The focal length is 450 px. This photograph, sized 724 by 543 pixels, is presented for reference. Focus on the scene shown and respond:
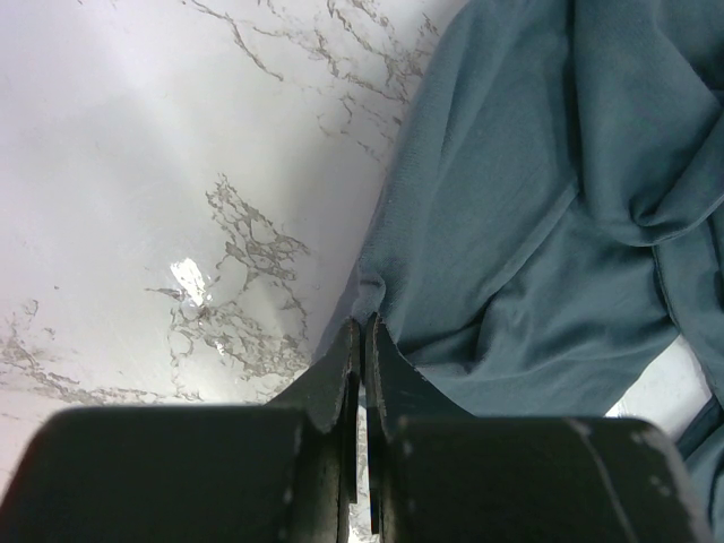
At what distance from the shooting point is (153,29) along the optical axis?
162mm

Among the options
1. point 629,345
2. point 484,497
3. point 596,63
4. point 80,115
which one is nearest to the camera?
point 484,497

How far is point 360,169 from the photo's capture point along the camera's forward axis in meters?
0.194

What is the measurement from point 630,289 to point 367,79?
17.8cm

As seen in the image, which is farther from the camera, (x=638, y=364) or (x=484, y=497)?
(x=638, y=364)

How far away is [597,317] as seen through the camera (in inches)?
9.46

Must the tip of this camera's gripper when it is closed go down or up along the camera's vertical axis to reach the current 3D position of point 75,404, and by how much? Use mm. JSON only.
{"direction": "down", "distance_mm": 37}

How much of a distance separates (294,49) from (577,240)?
164 mm

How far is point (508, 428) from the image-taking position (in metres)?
0.033

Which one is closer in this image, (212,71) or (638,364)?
(212,71)

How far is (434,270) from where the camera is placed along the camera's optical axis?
0.680ft

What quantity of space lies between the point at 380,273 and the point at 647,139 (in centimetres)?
14.9

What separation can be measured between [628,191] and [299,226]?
0.531ft

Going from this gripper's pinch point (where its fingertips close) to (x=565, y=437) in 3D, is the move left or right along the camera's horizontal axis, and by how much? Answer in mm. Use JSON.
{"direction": "right", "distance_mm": 16}

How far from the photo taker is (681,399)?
0.282m

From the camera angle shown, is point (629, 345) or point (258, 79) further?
point (629, 345)

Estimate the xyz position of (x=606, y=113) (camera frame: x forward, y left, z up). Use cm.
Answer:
(20.1, -10.9, 7.3)

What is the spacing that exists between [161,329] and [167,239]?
0.039 m

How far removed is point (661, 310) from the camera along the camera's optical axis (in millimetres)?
252

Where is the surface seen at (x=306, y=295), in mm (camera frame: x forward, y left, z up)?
(202, 28, -10)

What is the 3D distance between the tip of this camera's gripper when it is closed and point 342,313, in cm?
6.0

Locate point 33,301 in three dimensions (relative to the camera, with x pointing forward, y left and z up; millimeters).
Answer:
(173, 132, -11)

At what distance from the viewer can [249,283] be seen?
0.194 m

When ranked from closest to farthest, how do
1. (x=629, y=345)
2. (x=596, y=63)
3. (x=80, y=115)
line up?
(x=80, y=115)
(x=596, y=63)
(x=629, y=345)

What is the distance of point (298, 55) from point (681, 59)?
0.559ft

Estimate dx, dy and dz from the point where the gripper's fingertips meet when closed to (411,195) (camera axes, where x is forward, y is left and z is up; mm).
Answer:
(27, -19, 50)

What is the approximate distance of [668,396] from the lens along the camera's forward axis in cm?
27.8
